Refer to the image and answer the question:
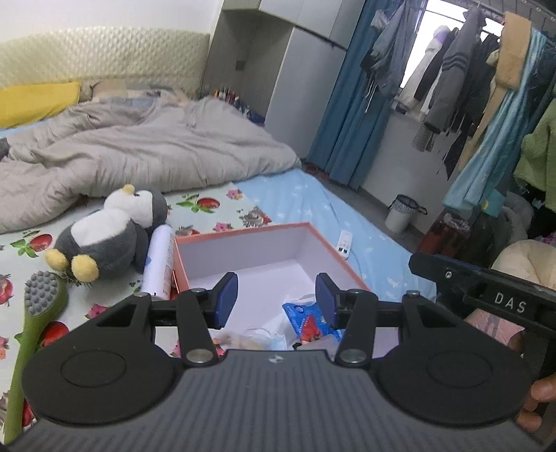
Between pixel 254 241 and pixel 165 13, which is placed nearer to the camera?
pixel 254 241

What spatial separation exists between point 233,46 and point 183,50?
1.496ft

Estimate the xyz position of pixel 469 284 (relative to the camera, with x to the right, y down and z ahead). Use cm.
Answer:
(12.0, 4.1, 12.5)

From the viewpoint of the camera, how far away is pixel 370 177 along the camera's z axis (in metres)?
2.427

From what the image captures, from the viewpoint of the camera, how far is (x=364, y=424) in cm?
3.7

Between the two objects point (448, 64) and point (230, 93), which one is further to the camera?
point (230, 93)

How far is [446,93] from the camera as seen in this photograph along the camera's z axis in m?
0.831

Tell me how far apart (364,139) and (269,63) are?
1085 millimetres

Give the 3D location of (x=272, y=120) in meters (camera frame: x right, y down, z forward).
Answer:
(-0.034, -0.806, 2.059)

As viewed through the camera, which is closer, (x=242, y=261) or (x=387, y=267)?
(x=242, y=261)

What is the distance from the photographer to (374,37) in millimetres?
1780

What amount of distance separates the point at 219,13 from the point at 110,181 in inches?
69.83

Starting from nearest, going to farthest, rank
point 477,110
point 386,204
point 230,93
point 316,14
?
point 477,110 → point 316,14 → point 230,93 → point 386,204

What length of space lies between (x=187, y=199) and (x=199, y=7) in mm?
1736

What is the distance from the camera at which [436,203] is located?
1.979 m

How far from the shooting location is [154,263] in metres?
0.458

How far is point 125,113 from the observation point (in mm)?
857

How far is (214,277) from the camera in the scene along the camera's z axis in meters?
0.538

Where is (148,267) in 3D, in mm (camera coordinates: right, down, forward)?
(-247, 95, 450)

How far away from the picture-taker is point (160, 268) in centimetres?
45.5

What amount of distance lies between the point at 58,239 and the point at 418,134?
1822mm

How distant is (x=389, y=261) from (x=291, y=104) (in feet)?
5.640

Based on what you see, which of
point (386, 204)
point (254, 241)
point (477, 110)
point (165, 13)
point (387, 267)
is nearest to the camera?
point (254, 241)
